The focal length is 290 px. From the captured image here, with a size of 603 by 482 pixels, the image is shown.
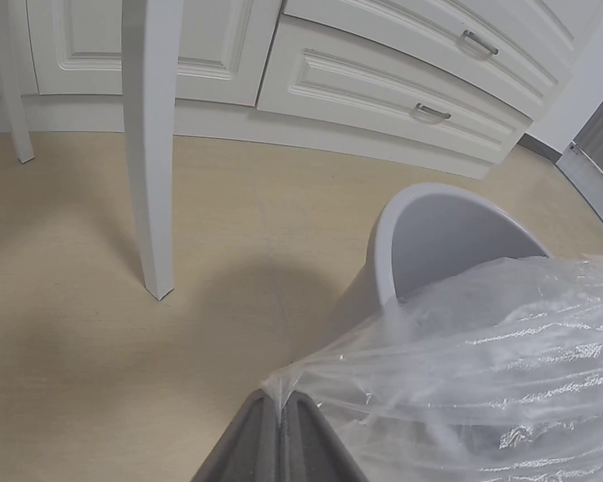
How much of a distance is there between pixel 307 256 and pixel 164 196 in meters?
0.266

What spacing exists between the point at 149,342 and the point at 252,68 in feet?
1.496

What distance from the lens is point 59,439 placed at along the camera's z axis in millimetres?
190

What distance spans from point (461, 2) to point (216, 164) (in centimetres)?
55.4

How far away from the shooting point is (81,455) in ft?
0.626

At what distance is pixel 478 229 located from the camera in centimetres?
23.6

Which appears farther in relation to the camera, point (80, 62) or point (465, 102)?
point (465, 102)

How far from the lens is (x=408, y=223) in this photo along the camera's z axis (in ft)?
0.662

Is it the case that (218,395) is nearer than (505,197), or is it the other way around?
(218,395)

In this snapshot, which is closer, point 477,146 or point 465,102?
point 465,102

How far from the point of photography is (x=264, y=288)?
1.267 ft

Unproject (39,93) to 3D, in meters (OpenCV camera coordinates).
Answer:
(-0.452, -0.263, 0.356)

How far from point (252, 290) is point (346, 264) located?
6.37 inches

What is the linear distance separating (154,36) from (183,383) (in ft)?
1.007

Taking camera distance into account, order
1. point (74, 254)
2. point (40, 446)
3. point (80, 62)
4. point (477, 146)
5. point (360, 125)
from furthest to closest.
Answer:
1. point (477, 146)
2. point (360, 125)
3. point (80, 62)
4. point (74, 254)
5. point (40, 446)

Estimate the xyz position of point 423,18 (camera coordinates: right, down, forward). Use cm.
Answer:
(22.6, -39.6, 42.9)

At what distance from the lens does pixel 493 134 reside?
28.51 inches

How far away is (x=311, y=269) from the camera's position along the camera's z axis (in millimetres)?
434

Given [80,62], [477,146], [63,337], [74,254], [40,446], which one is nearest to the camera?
[40,446]

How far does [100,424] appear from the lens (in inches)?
8.54

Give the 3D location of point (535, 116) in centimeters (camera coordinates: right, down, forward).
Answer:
(67.8, -35.4, 67.9)

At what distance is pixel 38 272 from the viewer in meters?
0.280

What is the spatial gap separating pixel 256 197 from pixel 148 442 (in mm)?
387
